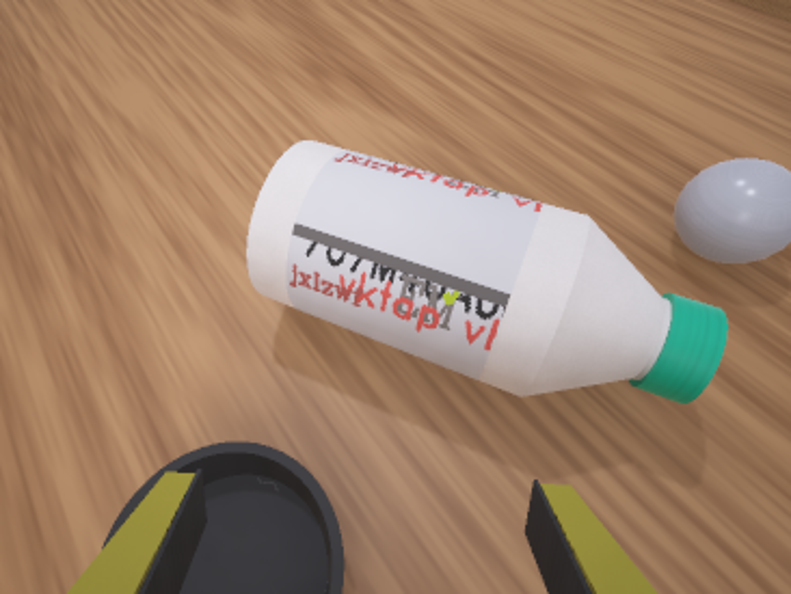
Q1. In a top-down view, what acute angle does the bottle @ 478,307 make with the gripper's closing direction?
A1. 24 deg

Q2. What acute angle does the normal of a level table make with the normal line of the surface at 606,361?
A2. 71 deg

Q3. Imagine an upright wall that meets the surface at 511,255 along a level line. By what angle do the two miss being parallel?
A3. 72 deg

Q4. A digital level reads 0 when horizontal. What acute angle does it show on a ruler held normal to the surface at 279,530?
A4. 90 deg

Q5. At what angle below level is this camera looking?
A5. 56 deg

